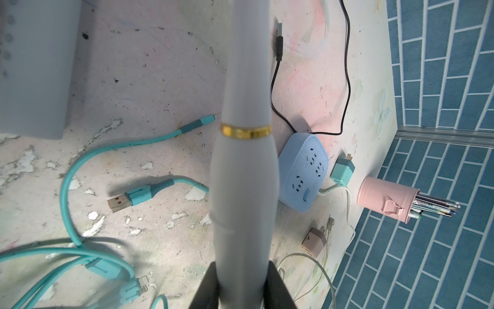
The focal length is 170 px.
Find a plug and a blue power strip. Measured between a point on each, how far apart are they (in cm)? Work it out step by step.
Plug: at (343, 169), depth ~ 35.2 cm
Blue power strip: at (304, 161), depth ~ 23.6 cm
Offset in the image plane ~ 12.3 cm
Depth offset = 35.2 - 23.6 = 11.6 cm
Total distance = sqrt(offset in the image plane**2 + depth offset**2) = sqrt(12.3**2 + 11.6**2) = 16.9 cm
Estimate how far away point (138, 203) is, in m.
0.133
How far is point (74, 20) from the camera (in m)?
0.100
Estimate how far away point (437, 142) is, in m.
0.583
